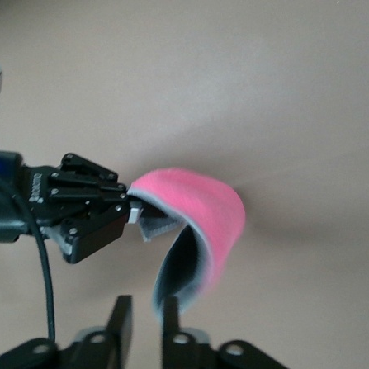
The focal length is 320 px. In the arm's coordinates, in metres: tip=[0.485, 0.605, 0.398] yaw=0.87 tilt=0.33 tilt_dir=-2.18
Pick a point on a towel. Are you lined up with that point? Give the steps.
Towel: pixel (196, 228)
Where the gripper would land: (209, 237)
Gap right in the picture ~ -0.012 m
Gap up in the picture ~ 0.010 m
Picture right, in the arm's axes = (cos(yaw), sin(yaw)) = (cos(0.87), sin(0.87)) = (0.645, 0.764)
Picture up, in the arm's axes = (-sin(yaw), cos(yaw)) = (-0.764, 0.645)
Move = gap right * picture right + gap up * picture up = -0.012 * (0.645, 0.764) + 0.010 * (-0.764, 0.645) = (-0.015, -0.003) m
Goal = tip + move = (0.485, 0.605) + (-0.015, -0.003) = (0.470, 0.602) m
Distance to move = sqrt((-0.015)**2 + (-0.003)**2) = 0.015 m
Lined up (within 0.02 m)? 0.015 < 0.02, so yes
